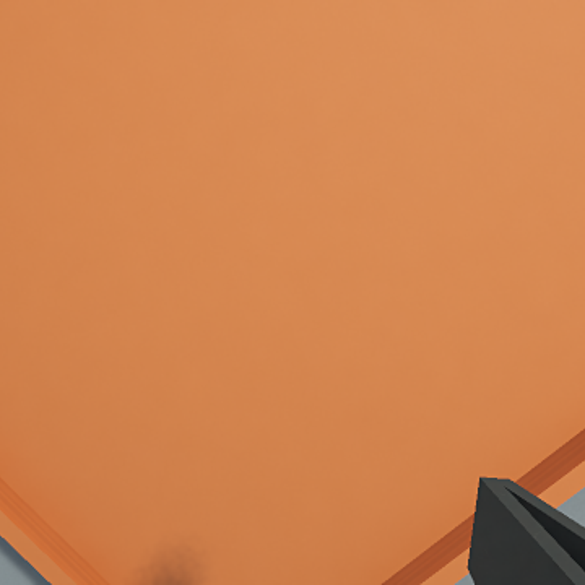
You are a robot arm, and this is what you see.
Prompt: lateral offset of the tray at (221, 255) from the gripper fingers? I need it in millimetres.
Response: right by 7

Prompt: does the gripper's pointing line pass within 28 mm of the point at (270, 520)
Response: No

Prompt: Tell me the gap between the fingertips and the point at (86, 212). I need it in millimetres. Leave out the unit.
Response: 106

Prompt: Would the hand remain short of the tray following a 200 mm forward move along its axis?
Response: No

